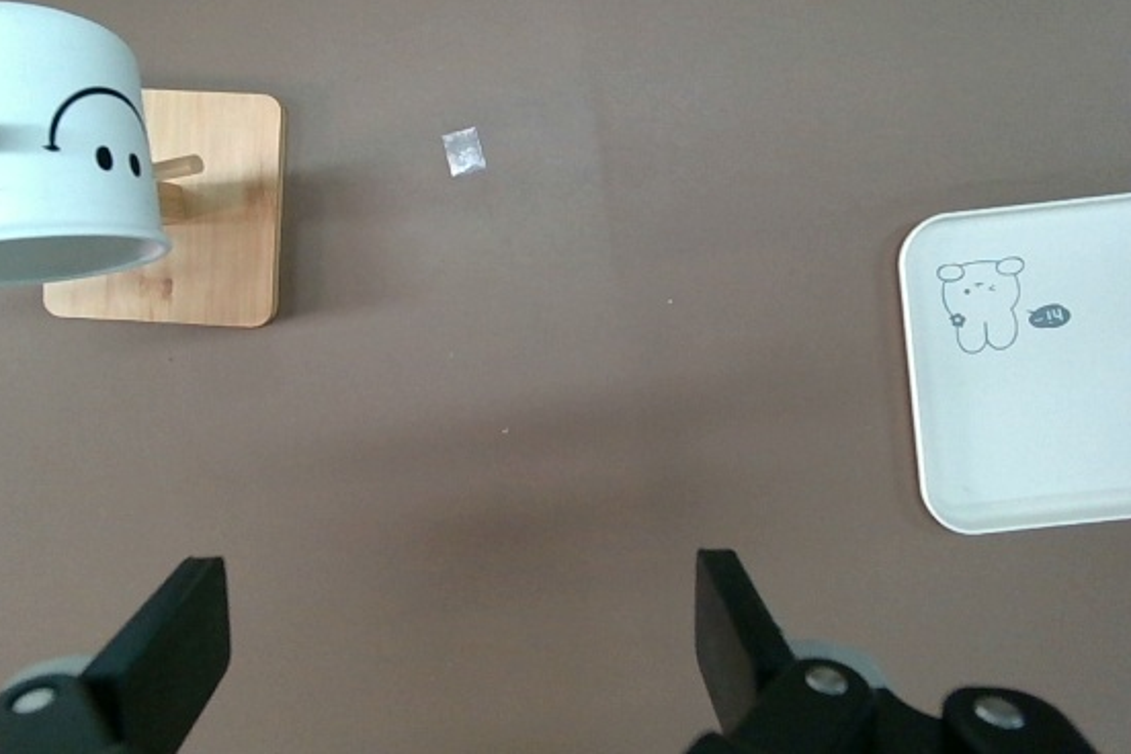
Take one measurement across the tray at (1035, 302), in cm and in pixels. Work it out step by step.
Actual size ≈ 21.9 cm
Opposite edges: (1029, 205), (1059, 523)
Size in pixels = √((1059 − 1029)² + (523 − 205)²) = 319 px
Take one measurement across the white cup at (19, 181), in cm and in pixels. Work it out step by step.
Actual size ≈ 10.7 cm
Opposite edges: (12, 2), (23, 281)
Size in pixels = √((23 − 12)² + (281 − 2)²) = 279 px
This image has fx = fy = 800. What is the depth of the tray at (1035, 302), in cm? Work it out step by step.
Depth = focal length × actual size / size in pixels = 800 × 21.9 / 319 = 54.9 cm
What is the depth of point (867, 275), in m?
0.542
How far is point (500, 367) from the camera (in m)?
0.549
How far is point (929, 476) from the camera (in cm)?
53.8
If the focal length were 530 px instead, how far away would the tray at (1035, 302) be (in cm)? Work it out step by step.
Depth = focal length × actual size / size in pixels = 530 × 21.9 / 319 = 36.4 cm
